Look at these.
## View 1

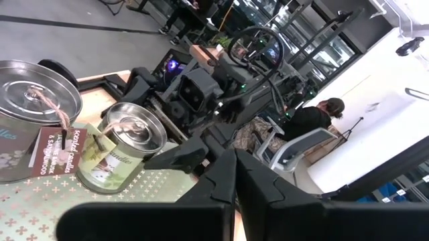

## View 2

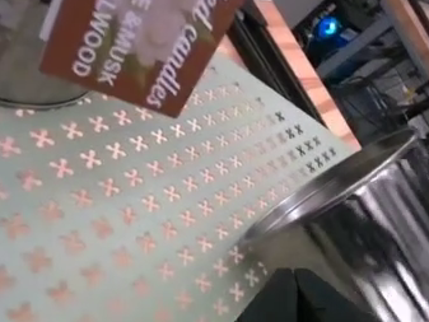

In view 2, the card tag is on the left.
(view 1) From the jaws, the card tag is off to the left as seen in the photo.
